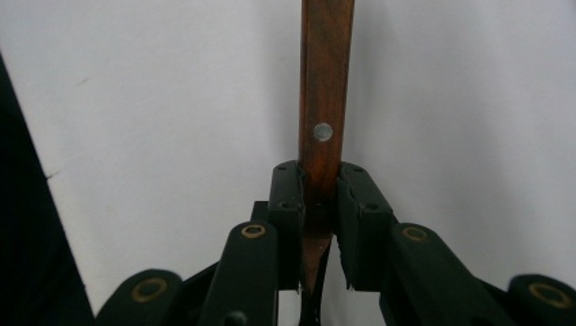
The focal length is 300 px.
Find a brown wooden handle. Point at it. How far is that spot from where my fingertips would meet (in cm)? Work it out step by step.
Where the fingertips would meet: pixel (311, 180), depth ≈ 11.2 cm
Brown wooden handle: pixel (326, 14), depth ≈ 7.0 cm
Ahead = object depth − fingertip depth = 7.0 − 11.2 = -4.2 cm
Right of the fingertips ≈ 0.0 cm
Down from the fingertips ≈ -4.2 cm
Straight-line distance = √(ahead² + right² + down²) = √((-4.2)² + 0.0² + (-4.2)²) = 5.9 cm
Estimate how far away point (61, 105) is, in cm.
12.9
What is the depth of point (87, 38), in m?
0.129
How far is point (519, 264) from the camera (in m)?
0.120
